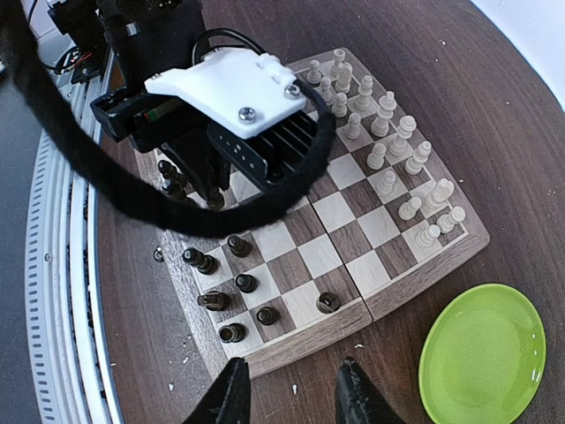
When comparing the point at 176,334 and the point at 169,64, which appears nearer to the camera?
the point at 169,64

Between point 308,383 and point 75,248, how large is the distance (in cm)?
29.4

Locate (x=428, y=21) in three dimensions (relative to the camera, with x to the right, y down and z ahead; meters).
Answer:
(0.239, -0.318, 0.400)

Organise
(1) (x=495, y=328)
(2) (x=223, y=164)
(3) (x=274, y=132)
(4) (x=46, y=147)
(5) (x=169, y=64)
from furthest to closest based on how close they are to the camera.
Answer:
(4) (x=46, y=147) → (1) (x=495, y=328) → (2) (x=223, y=164) → (5) (x=169, y=64) → (3) (x=274, y=132)

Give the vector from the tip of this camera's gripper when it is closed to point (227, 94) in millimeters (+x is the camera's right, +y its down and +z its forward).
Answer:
(-26, -102, 24)

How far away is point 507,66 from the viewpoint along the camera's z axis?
1.185ft

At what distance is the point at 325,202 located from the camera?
26.6cm

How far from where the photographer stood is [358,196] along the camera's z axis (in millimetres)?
266

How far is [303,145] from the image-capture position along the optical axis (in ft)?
0.368

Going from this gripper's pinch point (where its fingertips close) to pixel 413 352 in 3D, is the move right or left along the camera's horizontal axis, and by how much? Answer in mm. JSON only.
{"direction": "right", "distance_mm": 114}

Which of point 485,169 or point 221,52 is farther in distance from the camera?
point 485,169

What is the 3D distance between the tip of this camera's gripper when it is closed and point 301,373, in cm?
17.1

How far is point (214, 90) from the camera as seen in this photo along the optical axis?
0.383ft

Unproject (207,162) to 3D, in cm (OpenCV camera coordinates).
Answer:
(-5.2, -3.1, 19.0)

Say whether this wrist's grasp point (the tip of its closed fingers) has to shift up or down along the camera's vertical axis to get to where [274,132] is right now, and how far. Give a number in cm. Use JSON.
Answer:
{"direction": "up", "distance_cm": 8.5}

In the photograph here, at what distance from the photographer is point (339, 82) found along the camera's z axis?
0.300 metres

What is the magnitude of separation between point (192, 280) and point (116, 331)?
4.43 inches

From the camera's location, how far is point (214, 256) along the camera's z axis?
0.254m

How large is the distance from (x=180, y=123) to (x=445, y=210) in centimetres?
23.7

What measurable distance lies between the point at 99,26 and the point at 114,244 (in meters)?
0.397

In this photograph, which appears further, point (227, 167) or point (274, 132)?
point (227, 167)

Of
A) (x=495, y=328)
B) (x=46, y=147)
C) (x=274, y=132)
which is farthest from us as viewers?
(x=46, y=147)

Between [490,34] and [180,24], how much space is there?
1.792ft

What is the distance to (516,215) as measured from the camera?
0.902ft

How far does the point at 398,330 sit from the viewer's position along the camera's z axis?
24.5 centimetres

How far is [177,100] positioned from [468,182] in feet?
0.988

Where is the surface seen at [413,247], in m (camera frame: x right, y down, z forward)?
(0.111, 0.033, 0.247)
